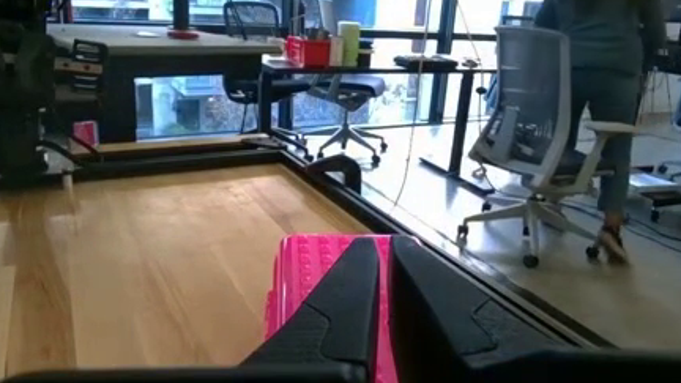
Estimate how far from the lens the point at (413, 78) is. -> In camera coordinates, the point at (413, 78) has a depth of 4.13 meters.
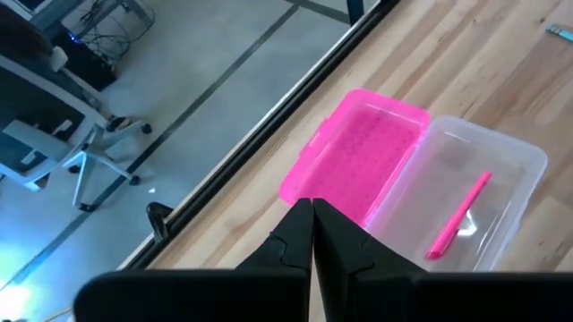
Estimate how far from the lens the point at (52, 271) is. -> In camera coordinates, the point at (52, 271) has a depth of 1.78 meters.
